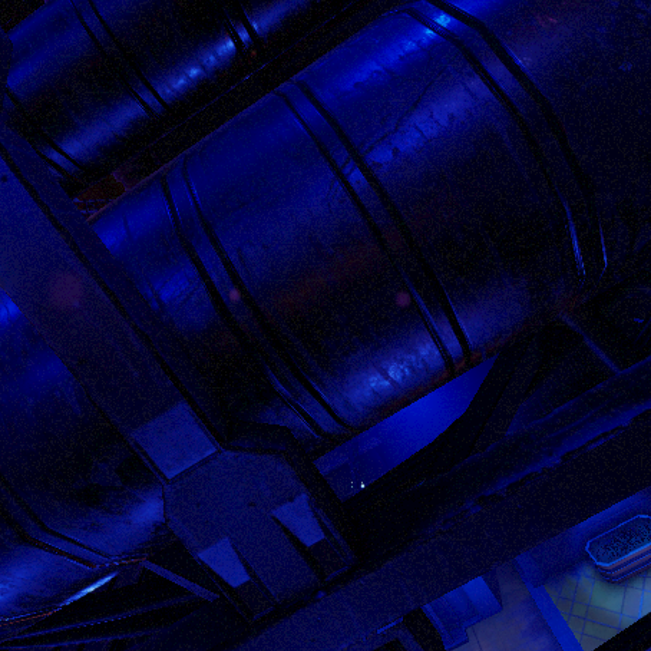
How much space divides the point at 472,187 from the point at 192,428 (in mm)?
983

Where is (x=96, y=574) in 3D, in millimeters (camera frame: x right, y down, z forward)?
(-885, 951, 1797)

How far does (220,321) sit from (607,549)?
18.0 metres

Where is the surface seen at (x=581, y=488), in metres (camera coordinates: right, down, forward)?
(0.66, 0.42, 1.25)

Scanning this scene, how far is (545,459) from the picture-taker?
126 cm

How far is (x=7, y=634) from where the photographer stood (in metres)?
1.95

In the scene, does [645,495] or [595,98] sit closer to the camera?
[595,98]

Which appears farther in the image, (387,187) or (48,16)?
(48,16)

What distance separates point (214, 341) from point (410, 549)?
786mm

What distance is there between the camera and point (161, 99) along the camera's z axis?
1.94 m

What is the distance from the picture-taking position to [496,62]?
4.13 feet

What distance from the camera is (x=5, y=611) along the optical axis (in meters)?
1.71

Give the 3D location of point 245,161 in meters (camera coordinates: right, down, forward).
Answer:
(-0.25, -0.52, 1.41)

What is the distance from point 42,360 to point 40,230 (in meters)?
0.63

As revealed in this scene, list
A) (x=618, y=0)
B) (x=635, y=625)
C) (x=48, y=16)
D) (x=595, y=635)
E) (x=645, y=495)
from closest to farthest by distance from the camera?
(x=618, y=0) < (x=48, y=16) < (x=635, y=625) < (x=595, y=635) < (x=645, y=495)

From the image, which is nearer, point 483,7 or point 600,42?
point 600,42

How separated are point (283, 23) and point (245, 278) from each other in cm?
132

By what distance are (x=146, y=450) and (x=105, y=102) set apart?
1535 millimetres

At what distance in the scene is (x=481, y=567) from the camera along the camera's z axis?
4.26ft

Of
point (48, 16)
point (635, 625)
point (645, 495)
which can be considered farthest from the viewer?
point (645, 495)

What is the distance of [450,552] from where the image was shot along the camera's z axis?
50.4 inches

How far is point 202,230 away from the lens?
4.49ft

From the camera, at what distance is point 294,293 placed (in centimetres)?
134
